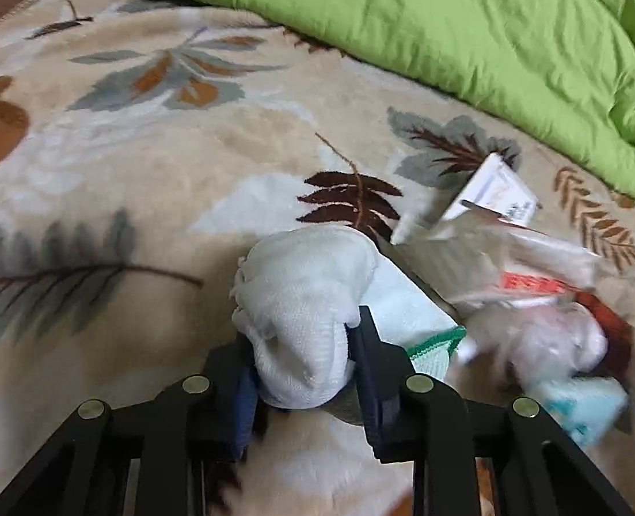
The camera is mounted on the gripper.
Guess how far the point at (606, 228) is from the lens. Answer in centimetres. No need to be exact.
29 centimetres.

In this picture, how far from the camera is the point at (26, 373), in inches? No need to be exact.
4 inches.

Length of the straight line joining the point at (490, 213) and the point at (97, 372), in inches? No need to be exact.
7 inches.

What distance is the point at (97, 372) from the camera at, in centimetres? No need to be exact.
12 centimetres.

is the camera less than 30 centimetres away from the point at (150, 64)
Yes.

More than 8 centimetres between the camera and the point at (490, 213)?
Yes.

